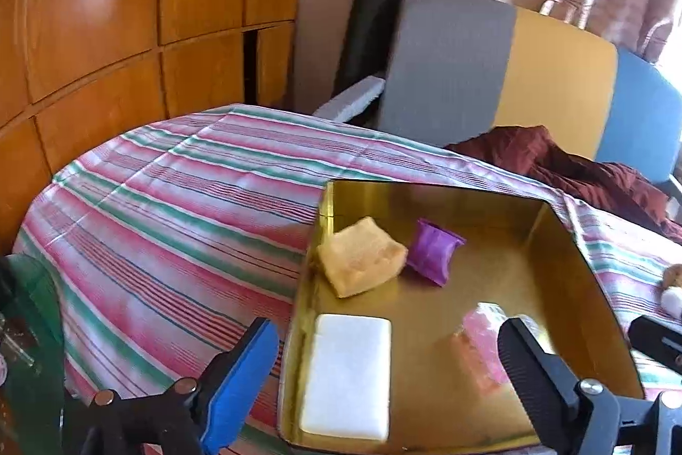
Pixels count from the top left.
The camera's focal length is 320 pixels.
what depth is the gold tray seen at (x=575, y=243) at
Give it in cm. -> 30.8 centimetres.
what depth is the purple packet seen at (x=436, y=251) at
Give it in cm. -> 31.4 centimetres.
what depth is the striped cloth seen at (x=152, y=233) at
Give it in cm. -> 31.7 centimetres.
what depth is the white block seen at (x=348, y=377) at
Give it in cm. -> 20.9 centimetres.
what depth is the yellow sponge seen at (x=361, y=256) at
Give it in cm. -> 29.2 centimetres.
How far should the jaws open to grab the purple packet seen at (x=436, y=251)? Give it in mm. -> 45 millimetres.
